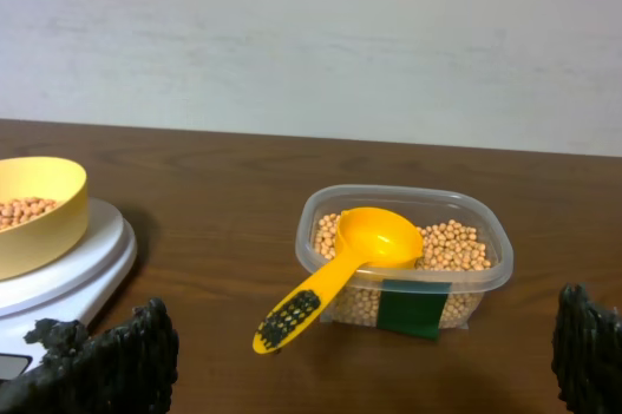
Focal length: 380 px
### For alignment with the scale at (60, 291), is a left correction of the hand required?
yes

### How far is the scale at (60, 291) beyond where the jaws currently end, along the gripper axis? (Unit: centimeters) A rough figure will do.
14cm in the pointing direction.

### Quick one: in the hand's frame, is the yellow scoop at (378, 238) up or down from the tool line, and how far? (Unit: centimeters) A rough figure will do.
Go 8cm down.

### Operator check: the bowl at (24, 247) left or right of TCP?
For the bowl at (24, 247), it's left.

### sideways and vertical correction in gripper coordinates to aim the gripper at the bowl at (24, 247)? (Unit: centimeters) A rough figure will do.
Move the gripper 22cm left and 6cm down.

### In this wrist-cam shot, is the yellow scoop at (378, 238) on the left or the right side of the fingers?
right

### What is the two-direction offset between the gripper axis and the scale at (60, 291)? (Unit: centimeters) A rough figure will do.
Go 21cm left and 10cm down.

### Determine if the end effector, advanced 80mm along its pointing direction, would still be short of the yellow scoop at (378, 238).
yes

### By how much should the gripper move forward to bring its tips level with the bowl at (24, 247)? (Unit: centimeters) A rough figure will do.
14cm forward.

